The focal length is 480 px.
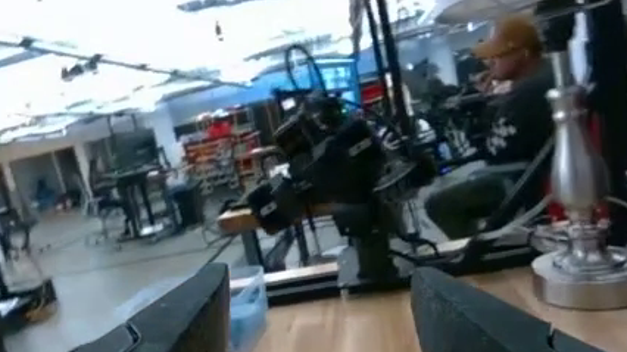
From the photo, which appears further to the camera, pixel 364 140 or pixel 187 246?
pixel 187 246

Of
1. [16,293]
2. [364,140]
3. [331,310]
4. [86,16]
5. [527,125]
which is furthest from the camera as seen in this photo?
[86,16]

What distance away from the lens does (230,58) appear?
525.0 centimetres

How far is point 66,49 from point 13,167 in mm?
1388

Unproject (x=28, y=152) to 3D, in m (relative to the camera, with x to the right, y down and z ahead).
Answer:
(-3.050, -0.256, 4.914)

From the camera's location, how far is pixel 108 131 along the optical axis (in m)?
5.276

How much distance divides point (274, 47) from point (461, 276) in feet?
15.759

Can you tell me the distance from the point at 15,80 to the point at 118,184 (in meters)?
1.526

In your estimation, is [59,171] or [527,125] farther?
[59,171]

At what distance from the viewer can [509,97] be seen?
1643 millimetres

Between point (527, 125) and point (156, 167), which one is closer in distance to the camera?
point (527, 125)

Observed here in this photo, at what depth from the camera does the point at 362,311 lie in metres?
0.656

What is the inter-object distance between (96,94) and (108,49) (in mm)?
518

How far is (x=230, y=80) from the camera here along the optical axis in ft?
17.376

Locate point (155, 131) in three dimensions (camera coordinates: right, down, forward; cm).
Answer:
(-178.8, -49.4, 531.3)

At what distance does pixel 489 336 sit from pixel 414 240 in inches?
27.83

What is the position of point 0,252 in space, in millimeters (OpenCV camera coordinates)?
(-2776, 673, 3984)

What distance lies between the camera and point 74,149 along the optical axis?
5.211 m

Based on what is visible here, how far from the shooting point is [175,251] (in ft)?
16.327

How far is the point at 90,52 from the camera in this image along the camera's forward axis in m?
5.130

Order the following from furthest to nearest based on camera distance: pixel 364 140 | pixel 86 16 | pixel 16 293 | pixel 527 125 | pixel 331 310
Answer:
pixel 86 16, pixel 16 293, pixel 527 125, pixel 331 310, pixel 364 140

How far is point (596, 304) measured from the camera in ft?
1.758

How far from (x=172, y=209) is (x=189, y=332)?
5513 mm
